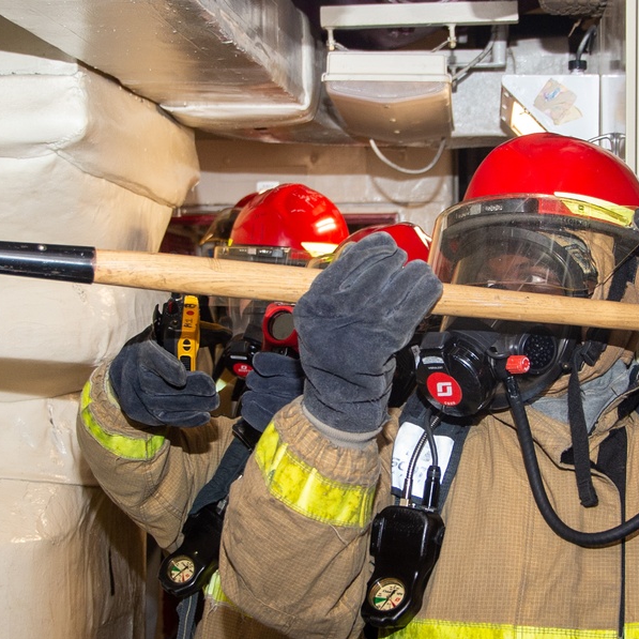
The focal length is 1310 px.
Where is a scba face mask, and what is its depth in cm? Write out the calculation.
Position in the image: (498, 343)
Edge pixels: (449, 415), (562, 231)
Span in pixels = √((562 − 449)² + (415 − 231)²) = 216 px
Actual span ≈ 25.9 cm
Depth = focal length × actual span / span in pixels = 1310 × 25.9 / 216 = 157.1 cm
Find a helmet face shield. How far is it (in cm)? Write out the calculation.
Position in the image: (532, 245)
Edge pixels: (434, 243), (637, 247)
Span in pixels = √((637 − 434)² + (247 − 243)²) = 203 px
Actual span ≈ 24.9 cm
Depth = focal length × actual span / span in pixels = 1310 × 24.9 / 203 = 160.7 cm
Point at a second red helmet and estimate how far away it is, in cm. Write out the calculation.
Position in the image: (286, 227)
Edge pixels: (217, 249), (343, 216)
Span in pixels = √((343 − 217)² + (249 − 216)²) = 130 px
Actual span ≈ 24.8 cm
Depth = focal length × actual span / span in pixels = 1310 × 24.8 / 130 = 249.9 cm
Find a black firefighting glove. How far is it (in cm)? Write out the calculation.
Position in the image: (361, 331)
Edge pixels: (331, 427), (391, 237)
Span in pixels = √((391 − 331)² + (427 − 237)²) = 199 px
Actual span ≈ 21.3 cm
Depth = focal length × actual span / span in pixels = 1310 × 21.3 / 199 = 140.2 cm
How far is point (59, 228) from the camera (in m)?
1.89
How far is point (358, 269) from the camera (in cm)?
139.7
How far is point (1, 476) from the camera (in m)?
1.90
